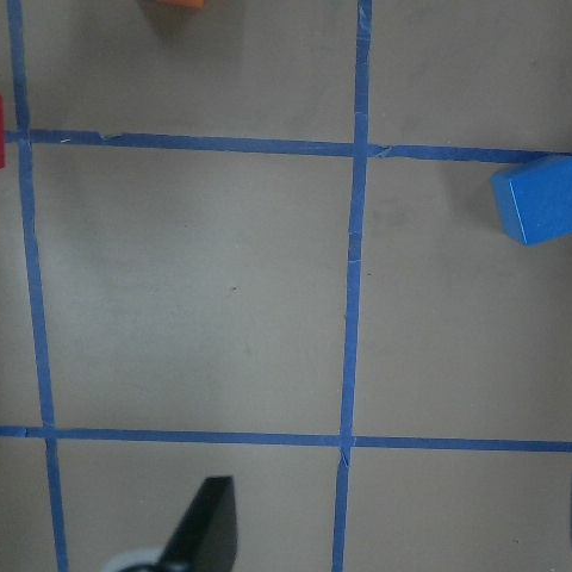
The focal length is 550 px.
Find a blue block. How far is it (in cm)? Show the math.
Pixel: (542, 201)
Endpoints: (532, 162), (553, 238)
Apparent size = sqrt((553 - 532)^2 + (238 - 162)^2) = 79 px
True size ≈ 5.5 cm
Distance = focal length * true size / apparent size = 550 * 5.5 / 79 = 38.3 cm
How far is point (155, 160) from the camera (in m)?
0.41
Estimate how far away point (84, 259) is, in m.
0.43
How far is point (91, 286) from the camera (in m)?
0.43
